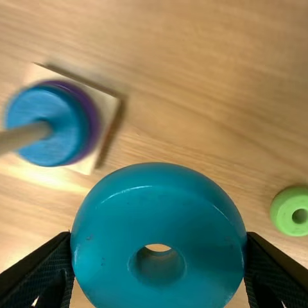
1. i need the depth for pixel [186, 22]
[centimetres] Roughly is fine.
23
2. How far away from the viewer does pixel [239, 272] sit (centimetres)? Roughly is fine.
8
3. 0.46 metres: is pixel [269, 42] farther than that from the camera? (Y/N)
N
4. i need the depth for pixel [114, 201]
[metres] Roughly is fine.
0.08
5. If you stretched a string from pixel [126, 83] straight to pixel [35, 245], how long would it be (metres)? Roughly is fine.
0.22
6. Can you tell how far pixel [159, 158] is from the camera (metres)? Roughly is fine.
0.26
